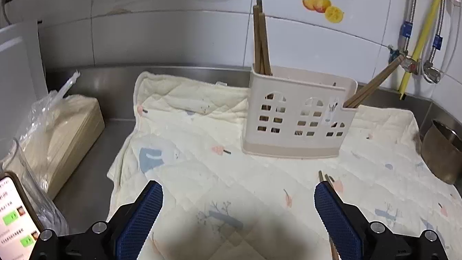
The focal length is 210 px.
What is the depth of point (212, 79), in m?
0.371
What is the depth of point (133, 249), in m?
0.069
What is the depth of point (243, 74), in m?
0.375
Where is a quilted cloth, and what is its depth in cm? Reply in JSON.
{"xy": [201, 151], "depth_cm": 33.0}
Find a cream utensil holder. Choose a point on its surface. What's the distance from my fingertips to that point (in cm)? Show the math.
Where the fingertips would meet: at (238, 181), depth: about 13.1 cm
Cream utensil holder: at (296, 117), depth: about 30.6 cm
Ahead = object depth - fingertip depth = 30.6 - 13.1 = 17.5 cm
Right of the fingertips: about 8.6 cm
Down from the fingertips: about -4.8 cm
Straight-line distance = sqrt(ahead^2 + right^2 + down^2) = sqrt(17.5^2 + 8.6^2 + (-4.8)^2) = 20.1 cm
